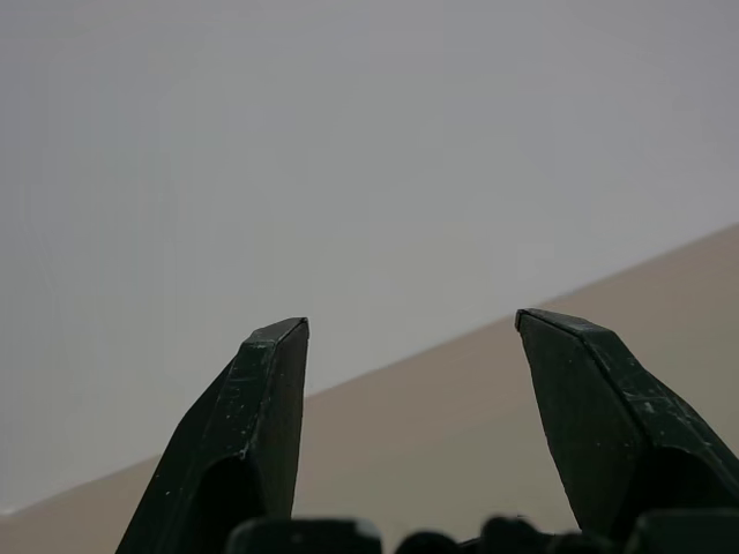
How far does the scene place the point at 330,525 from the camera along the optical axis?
5.2 centimetres

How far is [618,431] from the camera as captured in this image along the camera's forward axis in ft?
0.214

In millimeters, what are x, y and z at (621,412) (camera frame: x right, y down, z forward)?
(36, 19, 64)

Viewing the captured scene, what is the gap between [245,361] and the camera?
0.241 ft

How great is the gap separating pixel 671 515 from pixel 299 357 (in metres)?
0.065

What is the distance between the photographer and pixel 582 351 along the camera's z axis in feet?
0.245

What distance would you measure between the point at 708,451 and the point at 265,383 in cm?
6.1

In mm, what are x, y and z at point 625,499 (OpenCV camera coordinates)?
(37, 32, 65)

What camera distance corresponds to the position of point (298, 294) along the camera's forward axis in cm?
56.4

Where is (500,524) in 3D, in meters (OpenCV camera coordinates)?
(0.016, 0.031, 0.057)

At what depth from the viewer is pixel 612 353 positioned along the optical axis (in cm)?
7.3

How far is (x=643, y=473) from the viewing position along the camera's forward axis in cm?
6.2

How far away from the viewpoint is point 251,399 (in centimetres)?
6.6

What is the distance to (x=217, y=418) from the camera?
0.064 meters

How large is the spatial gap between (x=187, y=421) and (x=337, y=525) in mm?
27
